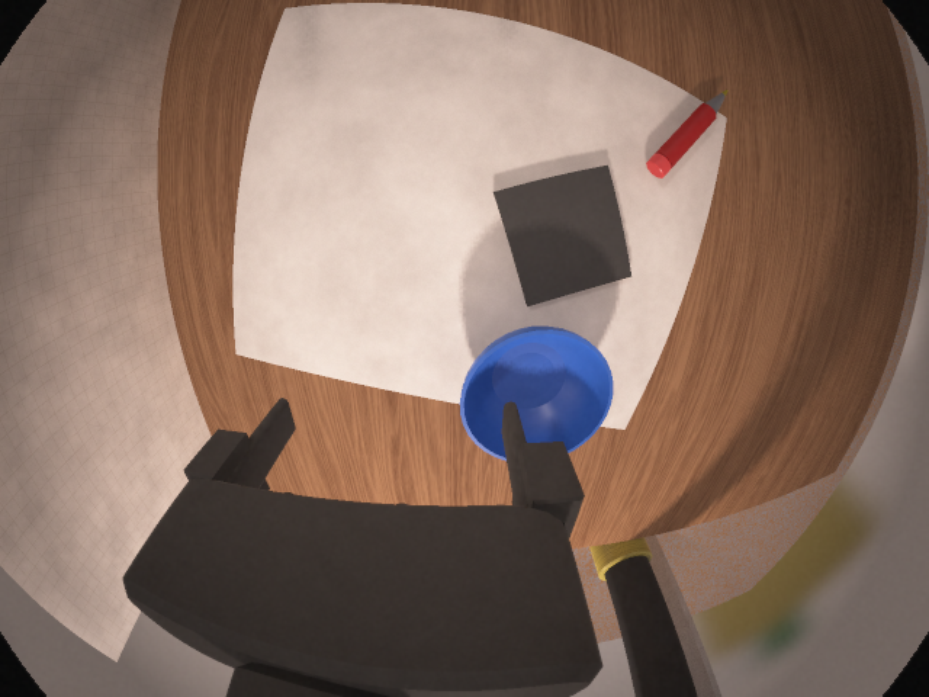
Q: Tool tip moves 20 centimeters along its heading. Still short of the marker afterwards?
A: no
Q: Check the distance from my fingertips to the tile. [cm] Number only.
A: 17.4
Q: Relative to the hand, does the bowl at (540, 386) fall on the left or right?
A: right
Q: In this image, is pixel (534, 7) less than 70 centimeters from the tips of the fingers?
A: yes
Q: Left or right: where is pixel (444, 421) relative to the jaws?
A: right
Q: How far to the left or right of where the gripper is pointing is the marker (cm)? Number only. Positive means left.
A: -20.5
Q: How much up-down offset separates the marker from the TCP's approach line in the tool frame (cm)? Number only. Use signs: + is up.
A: 16.8
